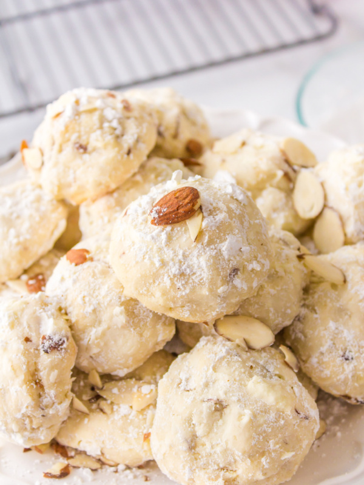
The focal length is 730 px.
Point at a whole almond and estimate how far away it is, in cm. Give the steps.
Location: (176, 207)
Opposite edges: (150, 220), (199, 193)
Size in pixels = √((199 − 150)² + (220 − 193)²) = 56 px
Actual size ≈ 1.6 cm
Distance = focal length × actual size ÷ size in pixels = 730 × 1.6 ÷ 56 = 20.9 cm
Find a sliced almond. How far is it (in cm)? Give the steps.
Location: (245, 331)
Opposite edges: (215, 322), (273, 339)
Size in pixels = √((273 − 215)² + (339 − 322)²) = 60 px
Actual size ≈ 2.0 cm
Distance = focal length × actual size ÷ size in pixels = 730 × 2.0 ÷ 60 = 24.3 cm
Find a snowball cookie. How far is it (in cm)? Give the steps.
Location: (187, 259)
Opposite edges: (111, 258), (270, 245)
Size in pixels = √((270 − 111)² + (258 − 245)²) = 160 px
Actual size ≈ 4.7 cm
Distance = focal length × actual size ÷ size in pixels = 730 × 4.7 ÷ 160 = 21.4 cm
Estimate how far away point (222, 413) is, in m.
0.220
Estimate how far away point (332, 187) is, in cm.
27.1
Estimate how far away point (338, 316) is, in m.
0.241
